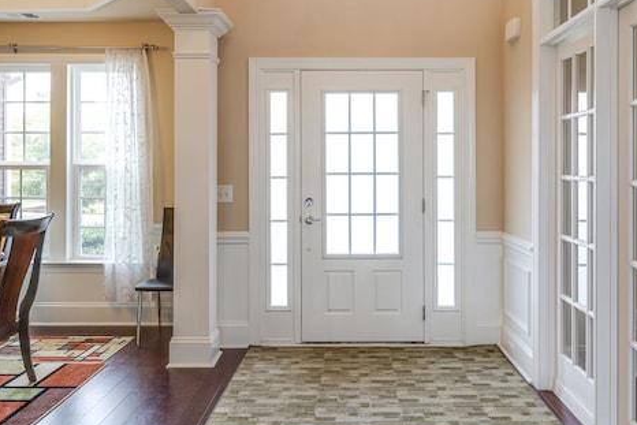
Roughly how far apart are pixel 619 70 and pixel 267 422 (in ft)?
8.10

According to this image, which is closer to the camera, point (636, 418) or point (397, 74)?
point (636, 418)

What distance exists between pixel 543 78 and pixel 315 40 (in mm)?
1729

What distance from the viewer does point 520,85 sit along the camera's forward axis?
3.79 meters

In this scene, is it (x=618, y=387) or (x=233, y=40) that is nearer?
(x=618, y=387)

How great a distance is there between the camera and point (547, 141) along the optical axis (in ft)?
11.1

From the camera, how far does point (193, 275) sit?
394 cm

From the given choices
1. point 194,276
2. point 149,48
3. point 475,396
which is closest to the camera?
point 475,396

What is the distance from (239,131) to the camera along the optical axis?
14.0 ft

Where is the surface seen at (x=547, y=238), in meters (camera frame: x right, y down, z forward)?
(1.39, 0.16, 3.39)

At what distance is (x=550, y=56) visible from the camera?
10.9ft

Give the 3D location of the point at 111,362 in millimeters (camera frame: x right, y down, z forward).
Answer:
(-1447, 1047, 3979)

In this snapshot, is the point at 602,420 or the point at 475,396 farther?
the point at 475,396

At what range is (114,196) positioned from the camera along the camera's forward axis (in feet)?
15.3

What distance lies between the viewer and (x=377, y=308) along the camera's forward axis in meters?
4.37

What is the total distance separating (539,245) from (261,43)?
2.47 meters

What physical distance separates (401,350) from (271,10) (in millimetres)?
2766

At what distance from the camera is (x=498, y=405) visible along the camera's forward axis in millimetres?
3222

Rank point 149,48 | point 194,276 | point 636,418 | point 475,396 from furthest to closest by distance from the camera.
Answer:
point 149,48 > point 194,276 > point 475,396 > point 636,418

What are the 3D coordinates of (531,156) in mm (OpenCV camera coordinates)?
(1374, -364, 3588)

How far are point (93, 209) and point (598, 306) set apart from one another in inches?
158

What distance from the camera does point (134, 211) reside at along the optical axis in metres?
4.65

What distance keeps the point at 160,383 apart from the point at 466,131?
110 inches
